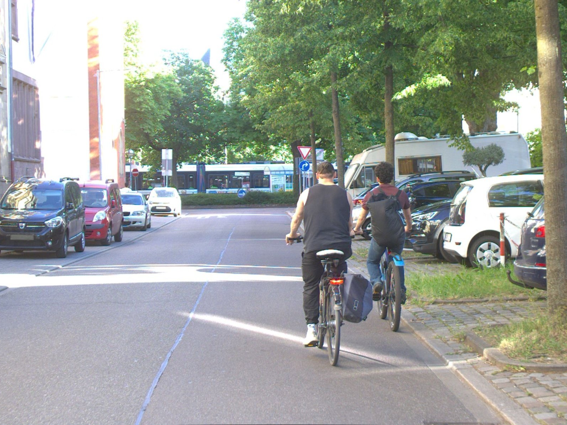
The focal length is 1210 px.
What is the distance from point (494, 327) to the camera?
12163mm

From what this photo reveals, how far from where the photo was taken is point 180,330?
12795 mm

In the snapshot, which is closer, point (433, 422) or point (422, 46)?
point (433, 422)

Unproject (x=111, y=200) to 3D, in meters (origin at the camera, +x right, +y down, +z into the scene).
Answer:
(-5.02, -0.36, 35.46)

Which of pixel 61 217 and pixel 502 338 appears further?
pixel 61 217

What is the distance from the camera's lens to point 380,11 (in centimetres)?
2402

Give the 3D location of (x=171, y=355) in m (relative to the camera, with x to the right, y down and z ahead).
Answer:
(-1.01, 1.28, 10.93)

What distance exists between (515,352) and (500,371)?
2.33ft

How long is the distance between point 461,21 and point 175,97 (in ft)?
171

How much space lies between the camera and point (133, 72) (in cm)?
7012

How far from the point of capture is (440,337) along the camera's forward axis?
12052 millimetres

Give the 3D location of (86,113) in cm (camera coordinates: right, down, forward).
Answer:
(-1001, -500, 6162)

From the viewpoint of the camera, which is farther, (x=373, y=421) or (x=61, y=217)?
(x=61, y=217)

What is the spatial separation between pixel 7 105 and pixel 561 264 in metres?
28.7

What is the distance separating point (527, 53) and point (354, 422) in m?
18.6

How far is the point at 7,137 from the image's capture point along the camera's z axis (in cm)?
3735

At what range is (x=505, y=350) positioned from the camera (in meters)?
10.5

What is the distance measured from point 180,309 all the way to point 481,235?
6022mm

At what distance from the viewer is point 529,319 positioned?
42.6ft

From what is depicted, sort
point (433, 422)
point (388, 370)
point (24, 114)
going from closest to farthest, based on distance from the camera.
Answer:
1. point (433, 422)
2. point (388, 370)
3. point (24, 114)

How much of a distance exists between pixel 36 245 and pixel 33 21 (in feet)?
55.7

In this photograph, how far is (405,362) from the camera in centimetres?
1078

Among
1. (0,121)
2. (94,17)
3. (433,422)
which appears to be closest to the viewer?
(433,422)
